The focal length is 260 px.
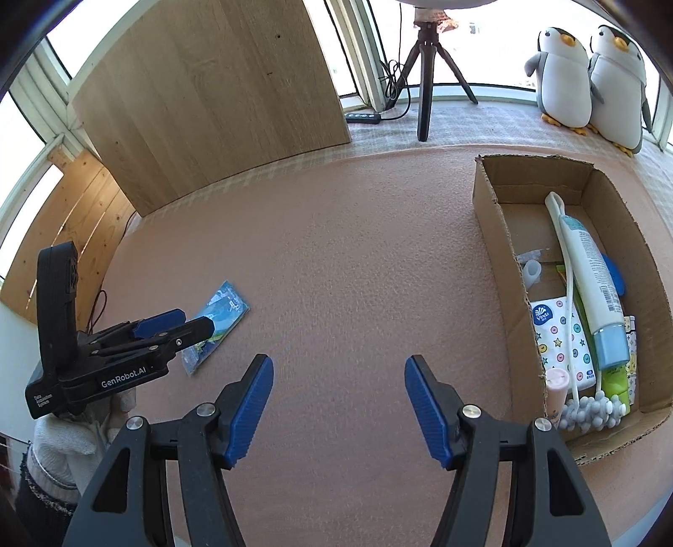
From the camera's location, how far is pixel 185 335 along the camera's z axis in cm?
17.6

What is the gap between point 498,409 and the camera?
0.516 ft

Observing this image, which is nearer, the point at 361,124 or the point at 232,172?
the point at 361,124

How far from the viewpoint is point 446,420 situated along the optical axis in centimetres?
6.8

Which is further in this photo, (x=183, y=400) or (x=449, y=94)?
(x=449, y=94)

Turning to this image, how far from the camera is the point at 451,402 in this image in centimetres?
7.7

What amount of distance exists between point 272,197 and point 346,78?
0.985ft

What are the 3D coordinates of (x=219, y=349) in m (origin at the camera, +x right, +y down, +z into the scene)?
(-0.127, 0.062, 0.255)

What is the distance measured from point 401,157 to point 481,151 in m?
0.116

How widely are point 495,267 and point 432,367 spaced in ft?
0.335

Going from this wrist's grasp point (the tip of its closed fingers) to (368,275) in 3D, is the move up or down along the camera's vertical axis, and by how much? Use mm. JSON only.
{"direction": "up", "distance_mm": 52}

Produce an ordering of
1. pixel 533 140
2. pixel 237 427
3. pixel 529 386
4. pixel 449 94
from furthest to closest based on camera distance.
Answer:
pixel 449 94 → pixel 533 140 → pixel 529 386 → pixel 237 427

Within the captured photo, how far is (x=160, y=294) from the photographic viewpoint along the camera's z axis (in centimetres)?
33.5

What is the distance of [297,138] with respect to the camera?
36.0 centimetres

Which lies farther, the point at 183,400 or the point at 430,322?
the point at 183,400

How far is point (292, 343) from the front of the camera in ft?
0.768

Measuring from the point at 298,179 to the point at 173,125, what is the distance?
0.280 meters

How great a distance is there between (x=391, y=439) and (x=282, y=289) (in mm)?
177

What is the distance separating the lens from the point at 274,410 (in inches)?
8.27

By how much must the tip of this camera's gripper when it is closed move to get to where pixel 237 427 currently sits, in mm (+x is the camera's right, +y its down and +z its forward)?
(-32, 6, -60)

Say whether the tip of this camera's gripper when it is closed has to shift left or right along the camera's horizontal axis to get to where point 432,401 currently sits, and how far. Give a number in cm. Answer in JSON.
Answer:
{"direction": "right", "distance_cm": 3.1}

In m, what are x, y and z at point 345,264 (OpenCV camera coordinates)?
(0.008, -0.027, 0.256)

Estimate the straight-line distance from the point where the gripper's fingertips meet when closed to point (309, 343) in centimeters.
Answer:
10.5

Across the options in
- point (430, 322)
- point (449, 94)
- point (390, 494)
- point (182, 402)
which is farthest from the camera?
point (449, 94)

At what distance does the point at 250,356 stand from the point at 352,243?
0.507 feet

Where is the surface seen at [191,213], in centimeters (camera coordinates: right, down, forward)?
(-27.2, -14.6, 41.1)

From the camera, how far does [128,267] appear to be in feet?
1.375
